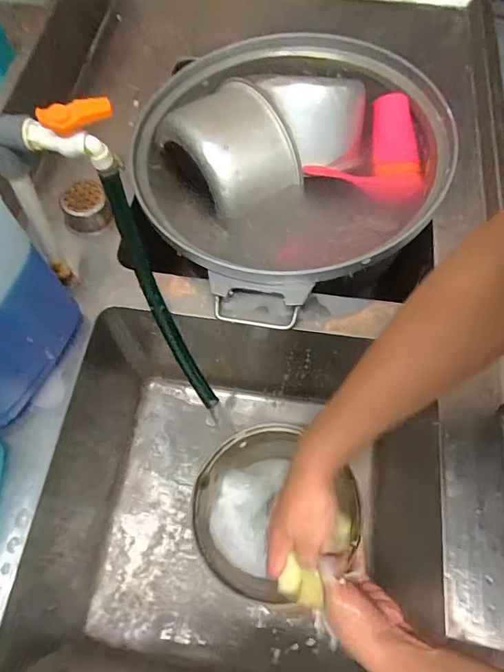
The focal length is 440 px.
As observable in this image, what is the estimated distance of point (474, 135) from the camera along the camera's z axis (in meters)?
0.688

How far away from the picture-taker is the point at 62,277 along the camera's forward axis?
1.916 feet

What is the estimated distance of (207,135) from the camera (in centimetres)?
58.5

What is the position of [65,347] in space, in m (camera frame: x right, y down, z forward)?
(-0.240, 0.015, 0.568)

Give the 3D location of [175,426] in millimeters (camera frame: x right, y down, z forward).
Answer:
(-146, 172, 843)

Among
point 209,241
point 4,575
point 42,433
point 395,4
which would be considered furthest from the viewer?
point 395,4

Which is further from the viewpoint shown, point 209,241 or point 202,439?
point 202,439

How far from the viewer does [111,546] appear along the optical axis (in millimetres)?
747

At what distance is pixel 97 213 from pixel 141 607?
617mm

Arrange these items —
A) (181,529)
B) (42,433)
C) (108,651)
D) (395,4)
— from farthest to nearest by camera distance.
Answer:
(395,4) > (181,529) > (108,651) > (42,433)

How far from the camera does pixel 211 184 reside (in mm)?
610

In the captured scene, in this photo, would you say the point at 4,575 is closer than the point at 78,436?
Yes

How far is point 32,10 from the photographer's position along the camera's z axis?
82.6 cm

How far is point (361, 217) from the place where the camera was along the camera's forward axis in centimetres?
65.5

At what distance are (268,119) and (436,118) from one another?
0.277 metres

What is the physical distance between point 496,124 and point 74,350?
681 mm

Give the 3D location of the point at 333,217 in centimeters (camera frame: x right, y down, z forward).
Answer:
(12.0, -17.3, 65.0)

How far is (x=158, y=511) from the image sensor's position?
77.8cm

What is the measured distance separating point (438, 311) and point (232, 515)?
1.248 ft

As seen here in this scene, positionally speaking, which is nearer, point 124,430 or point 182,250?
point 182,250

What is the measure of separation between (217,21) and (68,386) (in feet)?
3.139

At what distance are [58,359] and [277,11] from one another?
90.1cm

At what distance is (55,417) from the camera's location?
0.551 m
